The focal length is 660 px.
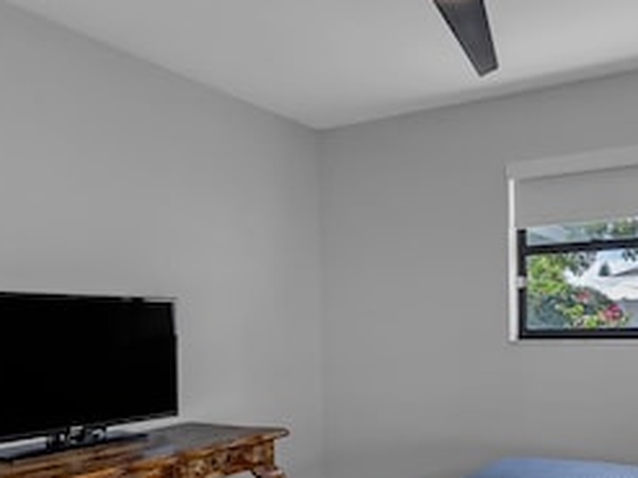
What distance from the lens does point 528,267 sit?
11.7 feet

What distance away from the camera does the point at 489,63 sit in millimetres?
2269

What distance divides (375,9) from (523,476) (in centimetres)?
195

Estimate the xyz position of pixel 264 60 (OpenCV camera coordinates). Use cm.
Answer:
(-21, -83, 340)

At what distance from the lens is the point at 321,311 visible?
14.1 ft

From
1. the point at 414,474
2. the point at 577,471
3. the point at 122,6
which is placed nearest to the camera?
the point at 577,471

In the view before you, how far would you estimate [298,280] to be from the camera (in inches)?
165

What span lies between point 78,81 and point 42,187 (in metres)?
0.51

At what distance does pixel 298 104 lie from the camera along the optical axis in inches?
157

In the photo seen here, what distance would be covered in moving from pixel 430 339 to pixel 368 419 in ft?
2.18

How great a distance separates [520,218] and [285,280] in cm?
146

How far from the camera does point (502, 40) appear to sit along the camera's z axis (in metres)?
2.97

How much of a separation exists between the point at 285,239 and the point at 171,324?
118 centimetres

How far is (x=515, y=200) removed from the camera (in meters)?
3.59

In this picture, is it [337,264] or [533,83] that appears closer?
[533,83]

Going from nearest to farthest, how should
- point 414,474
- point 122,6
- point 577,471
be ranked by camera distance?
1. point 577,471
2. point 122,6
3. point 414,474

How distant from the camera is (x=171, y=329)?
312 cm

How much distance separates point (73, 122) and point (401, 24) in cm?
147

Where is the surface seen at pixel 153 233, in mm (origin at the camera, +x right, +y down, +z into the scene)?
(-738, 2, 3421)

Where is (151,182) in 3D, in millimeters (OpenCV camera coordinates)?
(-746, -243, 3449)

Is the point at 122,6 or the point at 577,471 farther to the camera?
the point at 122,6

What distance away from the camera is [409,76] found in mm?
3456

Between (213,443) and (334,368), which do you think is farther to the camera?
(334,368)
